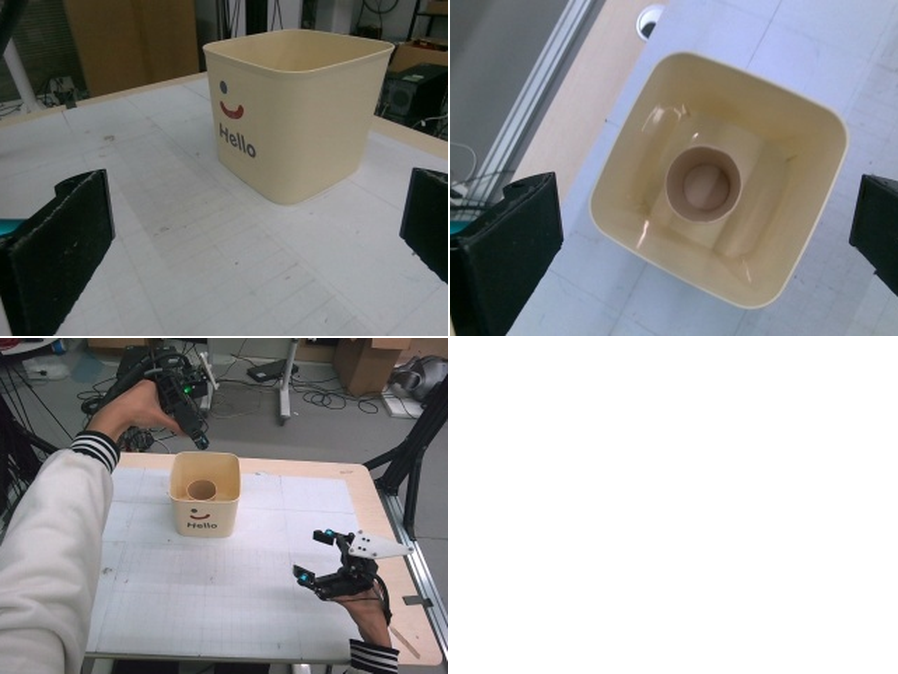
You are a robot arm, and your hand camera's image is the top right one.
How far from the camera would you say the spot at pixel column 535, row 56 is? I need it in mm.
1165
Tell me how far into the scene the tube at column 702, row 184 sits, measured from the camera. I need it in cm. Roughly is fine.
36
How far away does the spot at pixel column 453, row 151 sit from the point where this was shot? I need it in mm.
1167
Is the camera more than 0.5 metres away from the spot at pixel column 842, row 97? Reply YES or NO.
NO
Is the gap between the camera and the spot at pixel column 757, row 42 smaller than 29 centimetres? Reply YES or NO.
NO
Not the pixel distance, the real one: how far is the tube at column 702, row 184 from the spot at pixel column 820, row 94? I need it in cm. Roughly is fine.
18
